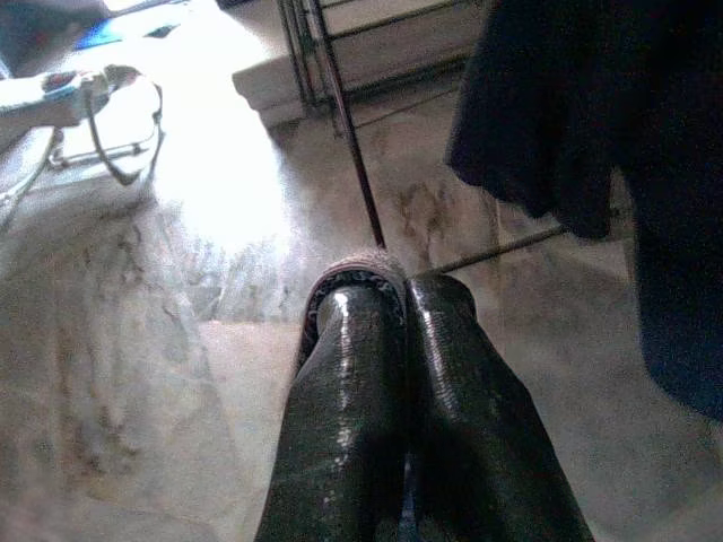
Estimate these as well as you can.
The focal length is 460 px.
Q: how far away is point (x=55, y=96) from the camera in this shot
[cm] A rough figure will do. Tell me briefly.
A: Point (x=55, y=96) has a depth from the camera of 107 cm.
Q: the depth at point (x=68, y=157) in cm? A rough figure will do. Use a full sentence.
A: As far as I can tell, point (x=68, y=157) is 142 cm from the camera.
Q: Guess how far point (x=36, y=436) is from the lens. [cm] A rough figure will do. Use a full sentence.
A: As far as I can tell, point (x=36, y=436) is 86 cm from the camera.
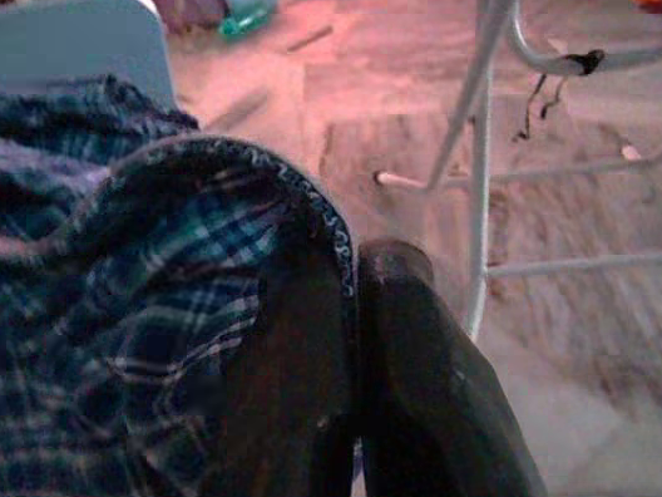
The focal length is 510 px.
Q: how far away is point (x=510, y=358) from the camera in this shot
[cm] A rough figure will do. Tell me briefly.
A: Point (x=510, y=358) has a depth from the camera of 83 cm.
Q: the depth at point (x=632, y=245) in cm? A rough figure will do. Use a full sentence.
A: As far as I can tell, point (x=632, y=245) is 95 cm from the camera.
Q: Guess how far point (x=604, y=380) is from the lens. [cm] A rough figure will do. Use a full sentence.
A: As far as I can tell, point (x=604, y=380) is 80 cm from the camera.
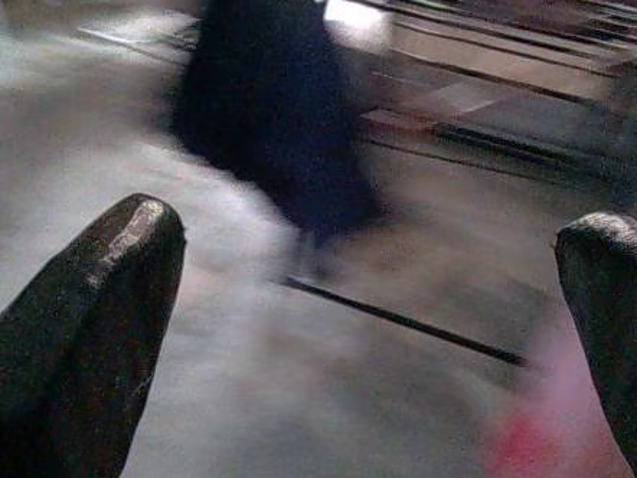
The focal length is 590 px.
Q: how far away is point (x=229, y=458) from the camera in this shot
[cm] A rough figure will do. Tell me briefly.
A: Point (x=229, y=458) has a depth from the camera of 87 cm.
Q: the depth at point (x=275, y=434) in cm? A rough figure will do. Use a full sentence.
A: As far as I can tell, point (x=275, y=434) is 90 cm from the camera.
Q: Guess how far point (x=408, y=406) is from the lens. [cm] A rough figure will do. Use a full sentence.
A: As far as I can tell, point (x=408, y=406) is 96 cm from the camera.
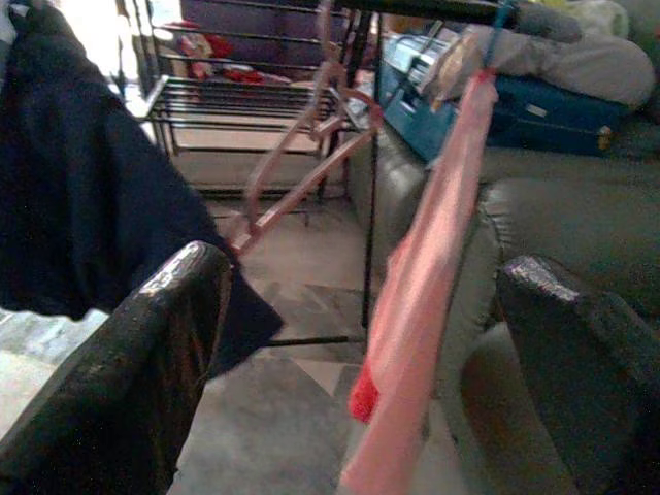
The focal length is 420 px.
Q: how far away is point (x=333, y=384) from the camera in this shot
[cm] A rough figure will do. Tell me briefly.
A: Point (x=333, y=384) has a depth from the camera of 97 cm.
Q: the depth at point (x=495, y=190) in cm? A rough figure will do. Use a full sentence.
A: As far as I can tell, point (x=495, y=190) is 68 cm from the camera.
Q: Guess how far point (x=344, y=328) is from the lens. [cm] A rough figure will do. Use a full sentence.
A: As far as I can tell, point (x=344, y=328) is 113 cm from the camera.
